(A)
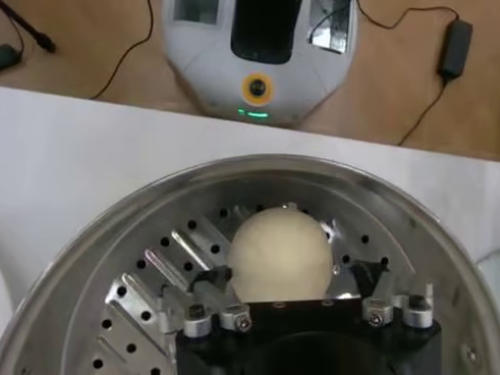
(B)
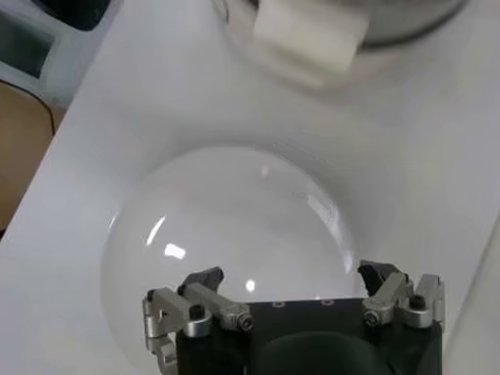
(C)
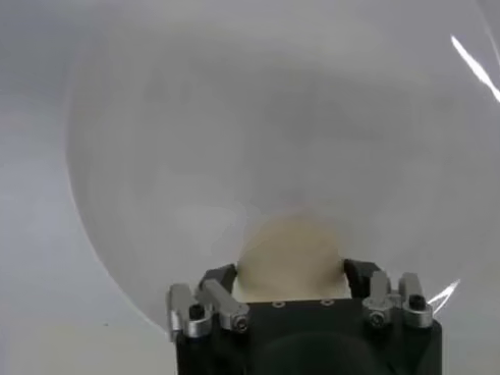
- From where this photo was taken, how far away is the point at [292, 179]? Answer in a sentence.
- The camera's distance to the point at [292, 179] comes out to 10 inches.
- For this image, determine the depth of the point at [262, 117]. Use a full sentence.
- From where the picture was taken, the point at [262, 117] is about 10 inches away.
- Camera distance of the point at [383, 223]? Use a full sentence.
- Along the camera's viewing axis, the point at [383, 223] is 10 inches out.
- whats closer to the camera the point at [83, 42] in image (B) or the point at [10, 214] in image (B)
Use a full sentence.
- Of the point at [10, 214] in image (B) and the point at [83, 42] in image (B), the one nearer the lens is the point at [83, 42] in image (B).
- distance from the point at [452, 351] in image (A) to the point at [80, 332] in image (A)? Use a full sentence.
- Going straight from the point at [452, 351] in image (A) to the point at [80, 332] in image (A) covers 11 inches.
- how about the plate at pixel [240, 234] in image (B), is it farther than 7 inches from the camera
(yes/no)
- yes
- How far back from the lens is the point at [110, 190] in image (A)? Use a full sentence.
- The camera's distance to the point at [110, 190] in image (A) comes out to 15 inches.
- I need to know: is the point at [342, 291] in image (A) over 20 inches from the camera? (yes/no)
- no
